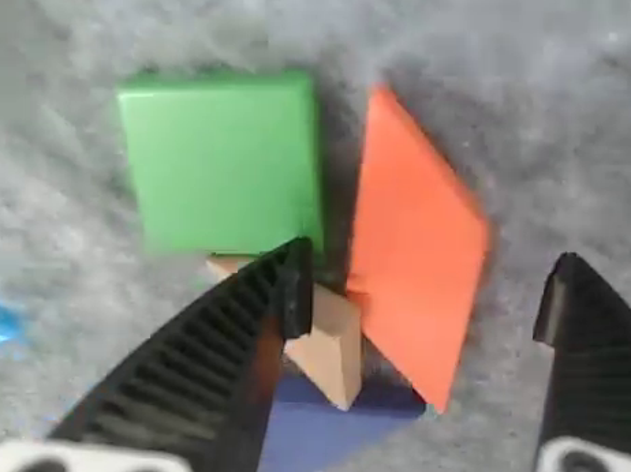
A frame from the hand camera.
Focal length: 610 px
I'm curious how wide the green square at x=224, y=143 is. ~4 centimetres
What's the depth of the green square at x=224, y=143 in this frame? ~12 centimetres
